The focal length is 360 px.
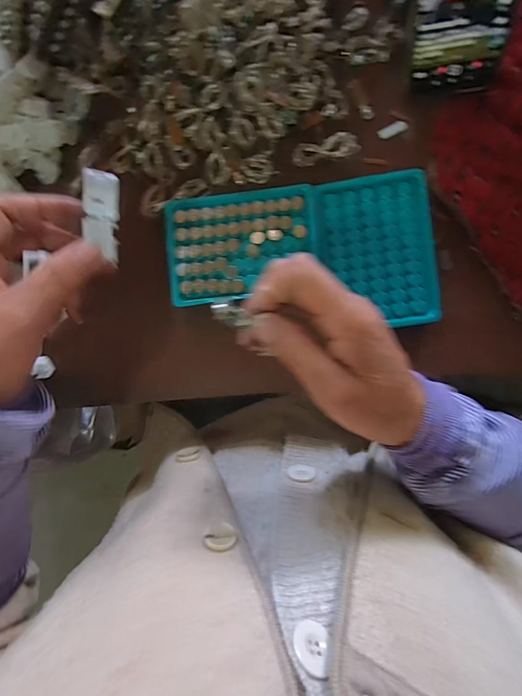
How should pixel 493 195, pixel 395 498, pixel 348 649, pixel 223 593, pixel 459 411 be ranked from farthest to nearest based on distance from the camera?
pixel 493 195 > pixel 395 498 > pixel 459 411 > pixel 223 593 > pixel 348 649

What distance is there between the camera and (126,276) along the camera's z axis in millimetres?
341

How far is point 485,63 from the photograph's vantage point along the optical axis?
1.009ft

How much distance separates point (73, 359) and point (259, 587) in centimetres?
25.8

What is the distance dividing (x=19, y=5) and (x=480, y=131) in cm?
39.1

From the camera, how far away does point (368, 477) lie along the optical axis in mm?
275

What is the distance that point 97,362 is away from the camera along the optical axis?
13.50 inches

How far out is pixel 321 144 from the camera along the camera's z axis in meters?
0.328

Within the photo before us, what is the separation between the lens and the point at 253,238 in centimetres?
31.9

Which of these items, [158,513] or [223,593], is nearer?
[223,593]

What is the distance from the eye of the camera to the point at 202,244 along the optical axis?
1.066 ft

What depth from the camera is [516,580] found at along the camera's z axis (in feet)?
0.721

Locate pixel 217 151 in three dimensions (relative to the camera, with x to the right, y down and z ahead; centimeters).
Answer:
(-3.9, -17.8, 32.8)

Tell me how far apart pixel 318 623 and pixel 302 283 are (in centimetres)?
18.9

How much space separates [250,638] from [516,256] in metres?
0.349

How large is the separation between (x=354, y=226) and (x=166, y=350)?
0.697 ft

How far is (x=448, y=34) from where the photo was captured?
29.5 centimetres

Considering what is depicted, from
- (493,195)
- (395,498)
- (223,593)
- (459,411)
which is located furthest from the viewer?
(493,195)

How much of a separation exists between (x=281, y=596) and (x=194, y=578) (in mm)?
52

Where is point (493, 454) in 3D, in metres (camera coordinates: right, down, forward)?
(0.146, 0.067, 0.226)

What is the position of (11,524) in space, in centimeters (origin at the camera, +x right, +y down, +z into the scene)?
(-17.3, 12.2, 25.1)

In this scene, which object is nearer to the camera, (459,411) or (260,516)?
(459,411)

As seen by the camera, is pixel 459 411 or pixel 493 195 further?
pixel 493 195
